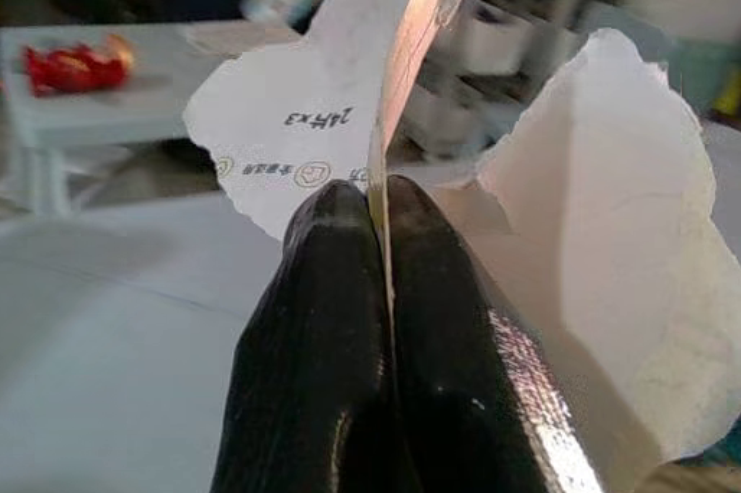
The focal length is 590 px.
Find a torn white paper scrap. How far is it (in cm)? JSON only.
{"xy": [604, 250], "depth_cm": 9.2}
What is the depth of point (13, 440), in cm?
20.2
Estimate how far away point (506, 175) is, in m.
0.113
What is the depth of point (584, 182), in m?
0.099
